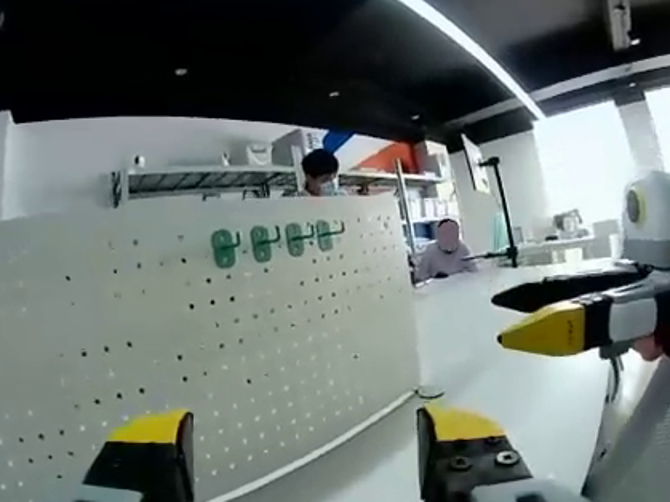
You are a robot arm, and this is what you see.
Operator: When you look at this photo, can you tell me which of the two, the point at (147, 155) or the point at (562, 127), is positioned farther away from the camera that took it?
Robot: point at (562, 127)
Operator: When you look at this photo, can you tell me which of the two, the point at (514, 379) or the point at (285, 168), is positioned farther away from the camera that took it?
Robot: point at (285, 168)
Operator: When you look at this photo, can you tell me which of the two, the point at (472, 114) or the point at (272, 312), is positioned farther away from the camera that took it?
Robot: point at (472, 114)
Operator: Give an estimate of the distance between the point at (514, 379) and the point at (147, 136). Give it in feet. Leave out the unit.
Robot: 10.1
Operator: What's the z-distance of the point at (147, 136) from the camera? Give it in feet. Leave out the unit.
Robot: 8.3
